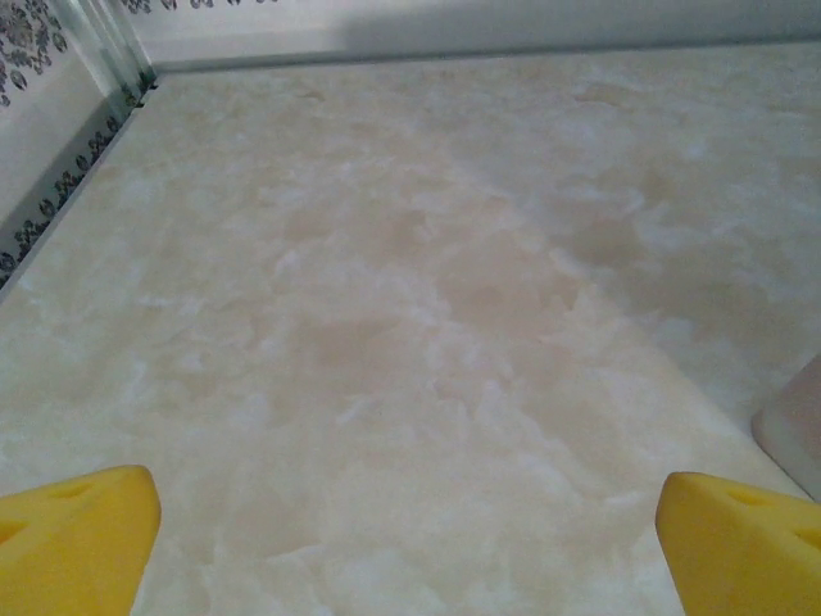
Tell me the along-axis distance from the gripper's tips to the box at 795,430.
~7.9 cm
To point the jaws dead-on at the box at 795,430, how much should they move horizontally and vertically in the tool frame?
right 14.5 cm and down 4.9 cm
